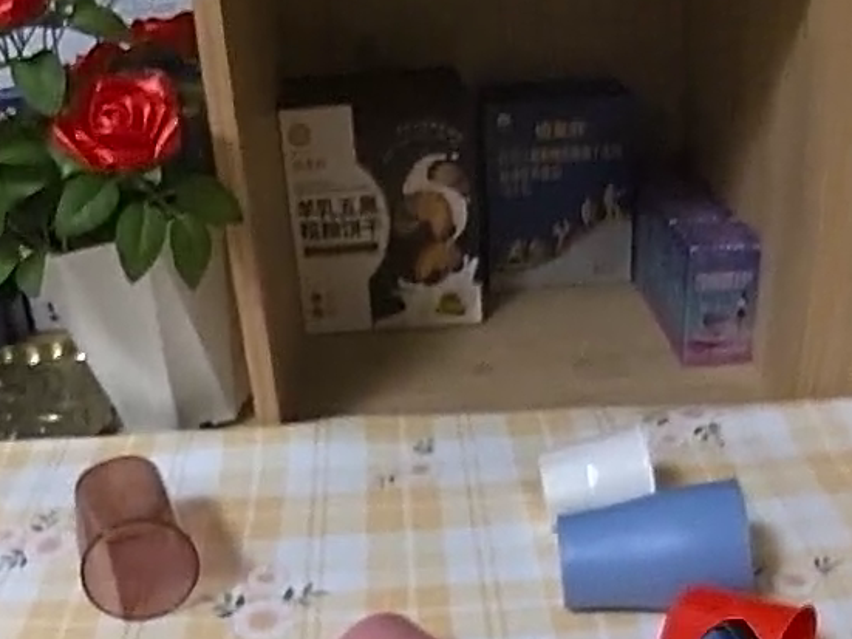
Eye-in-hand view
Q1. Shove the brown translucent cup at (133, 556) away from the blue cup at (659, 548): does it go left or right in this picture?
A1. left

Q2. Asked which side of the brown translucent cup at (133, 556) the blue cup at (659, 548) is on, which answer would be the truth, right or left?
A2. right

